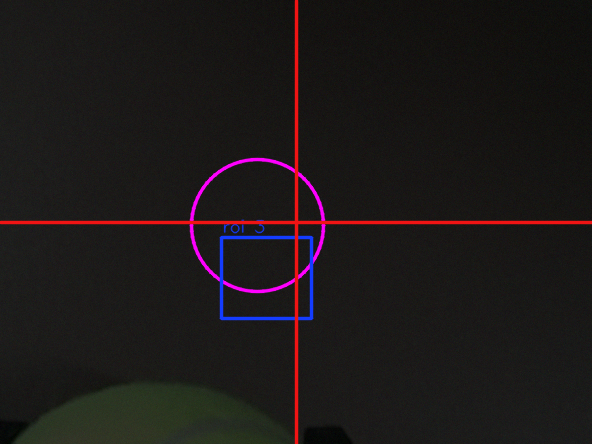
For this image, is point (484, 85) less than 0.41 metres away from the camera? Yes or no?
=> Yes
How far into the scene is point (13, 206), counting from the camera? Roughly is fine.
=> 0.17 metres
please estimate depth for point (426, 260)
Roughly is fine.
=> 0.19 metres
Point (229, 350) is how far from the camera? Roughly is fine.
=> 0.18 metres
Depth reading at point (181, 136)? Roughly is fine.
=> 0.19 metres
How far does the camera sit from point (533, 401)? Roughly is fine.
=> 0.19 metres
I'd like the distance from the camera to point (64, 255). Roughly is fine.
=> 0.17 metres
